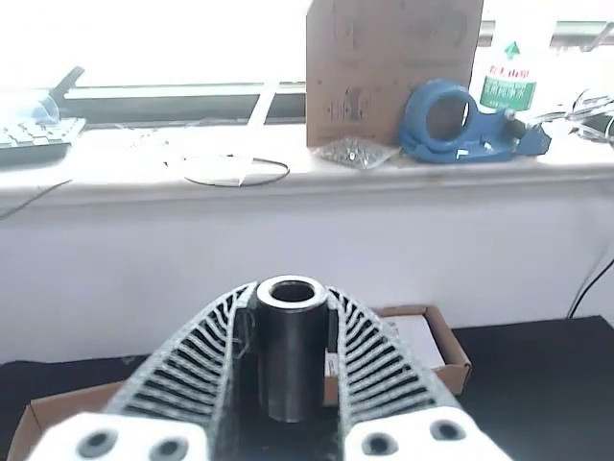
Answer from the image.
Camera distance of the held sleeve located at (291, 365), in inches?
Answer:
approximately 4.9 in
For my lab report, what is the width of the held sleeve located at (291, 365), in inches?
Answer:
approximately 0.8 in
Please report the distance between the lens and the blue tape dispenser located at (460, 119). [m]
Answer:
approximately 0.477 m
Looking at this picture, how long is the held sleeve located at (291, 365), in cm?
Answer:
approximately 4.4 cm
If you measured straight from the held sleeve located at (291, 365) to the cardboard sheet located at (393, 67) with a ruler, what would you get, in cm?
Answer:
approximately 40.8 cm
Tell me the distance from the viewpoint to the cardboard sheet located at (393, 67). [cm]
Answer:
approximately 46.3 cm
